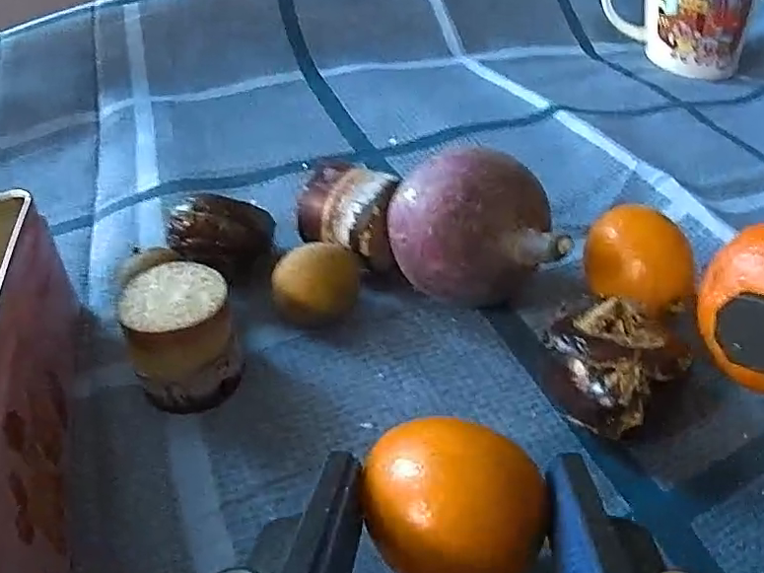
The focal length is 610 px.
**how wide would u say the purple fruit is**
roughly 5.0 cm

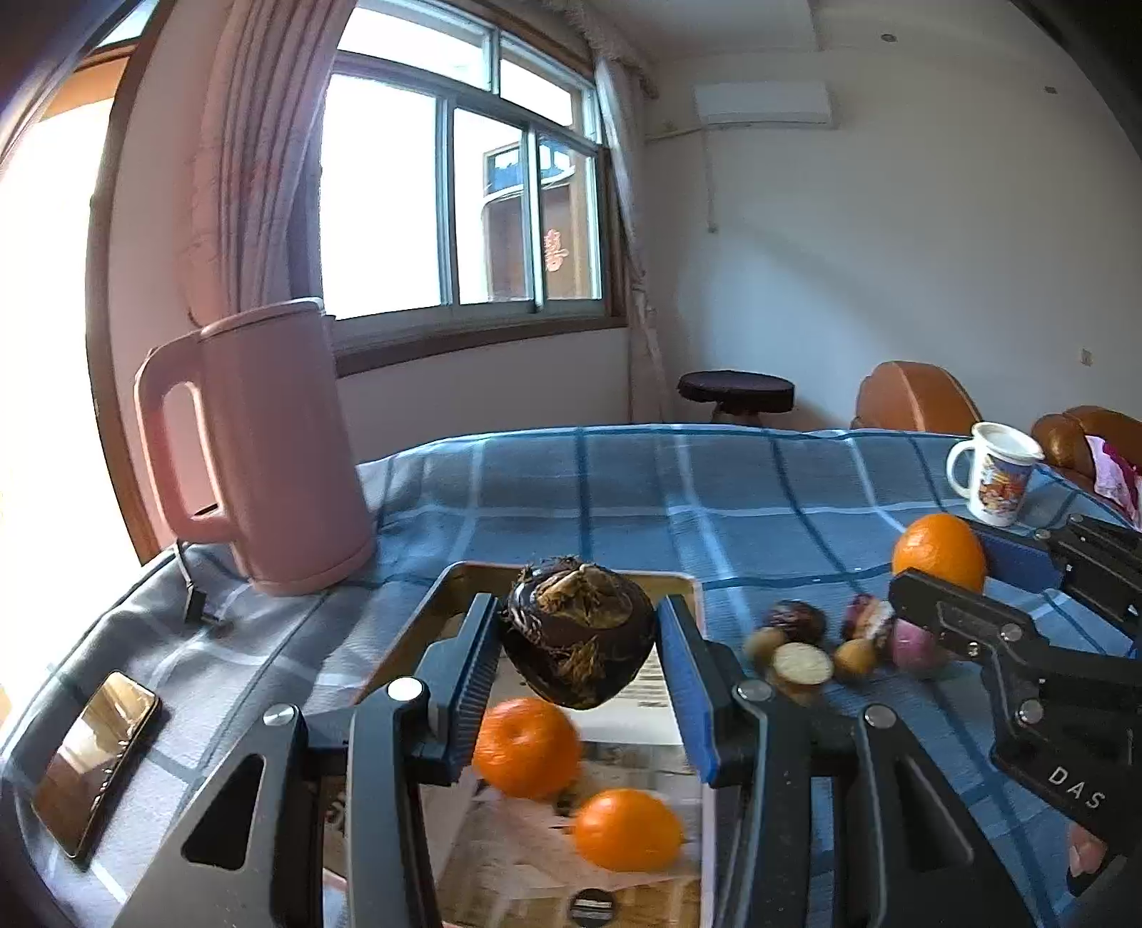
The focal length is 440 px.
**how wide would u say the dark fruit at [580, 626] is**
roughly 3.9 cm

